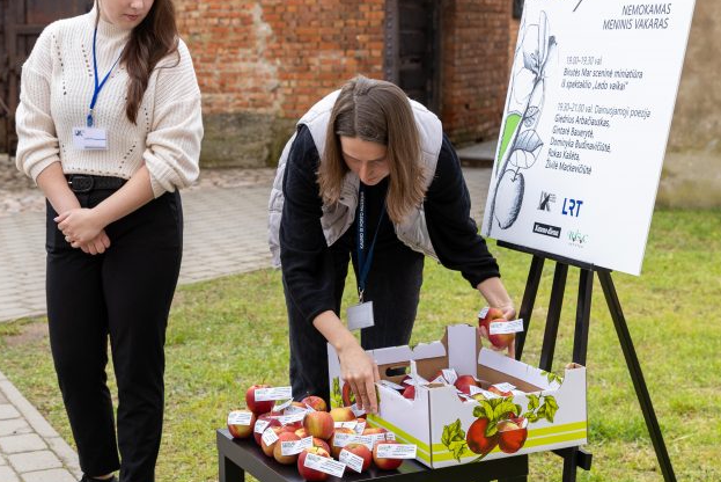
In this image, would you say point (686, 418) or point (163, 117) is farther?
point (686, 418)

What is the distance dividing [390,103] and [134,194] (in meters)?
1.09

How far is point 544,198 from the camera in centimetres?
384

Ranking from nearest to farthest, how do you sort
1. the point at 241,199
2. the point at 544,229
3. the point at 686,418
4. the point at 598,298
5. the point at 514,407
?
1. the point at 514,407
2. the point at 544,229
3. the point at 686,418
4. the point at 598,298
5. the point at 241,199

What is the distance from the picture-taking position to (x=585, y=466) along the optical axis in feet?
11.4

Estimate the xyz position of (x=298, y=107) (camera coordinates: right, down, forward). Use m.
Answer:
(-0.70, -1.51, 13.67)

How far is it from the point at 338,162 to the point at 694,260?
6.03m

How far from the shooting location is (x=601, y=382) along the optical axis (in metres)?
5.91

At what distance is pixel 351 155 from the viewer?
3291mm

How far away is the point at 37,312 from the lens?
25.2 ft

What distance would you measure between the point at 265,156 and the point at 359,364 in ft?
35.7

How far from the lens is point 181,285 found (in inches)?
331

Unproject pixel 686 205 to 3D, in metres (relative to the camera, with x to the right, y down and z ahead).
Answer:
(3.03, -0.33, 11.26)

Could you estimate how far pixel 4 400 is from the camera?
581 centimetres

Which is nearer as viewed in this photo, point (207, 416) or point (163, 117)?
point (163, 117)

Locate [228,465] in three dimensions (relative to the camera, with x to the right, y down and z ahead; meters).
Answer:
(-0.37, 0.63, 3.41)

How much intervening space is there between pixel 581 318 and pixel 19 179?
11.0 metres

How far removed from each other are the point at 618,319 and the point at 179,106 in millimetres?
1582

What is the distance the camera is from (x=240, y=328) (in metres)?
7.09

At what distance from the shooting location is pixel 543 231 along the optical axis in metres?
3.82

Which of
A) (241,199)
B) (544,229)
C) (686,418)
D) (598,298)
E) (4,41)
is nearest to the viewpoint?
(544,229)

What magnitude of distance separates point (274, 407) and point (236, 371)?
109 inches

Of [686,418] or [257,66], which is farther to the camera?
[257,66]
